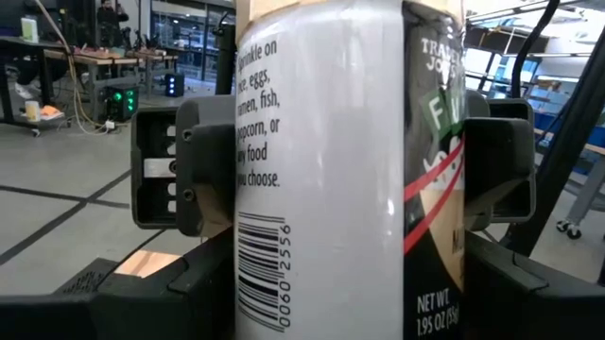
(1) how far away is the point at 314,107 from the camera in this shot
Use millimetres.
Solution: around 62 millimetres
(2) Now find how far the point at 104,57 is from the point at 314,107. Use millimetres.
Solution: around 4368 millimetres
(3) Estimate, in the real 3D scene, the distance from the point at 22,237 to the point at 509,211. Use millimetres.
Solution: around 2502 millimetres
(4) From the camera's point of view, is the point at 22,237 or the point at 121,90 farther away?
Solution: the point at 121,90
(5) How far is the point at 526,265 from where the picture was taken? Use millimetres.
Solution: around 68 millimetres
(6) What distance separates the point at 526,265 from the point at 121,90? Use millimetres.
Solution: around 4609 millimetres
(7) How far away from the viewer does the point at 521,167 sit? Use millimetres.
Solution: around 66 millimetres
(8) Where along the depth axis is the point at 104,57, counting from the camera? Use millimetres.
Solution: around 3511 millimetres
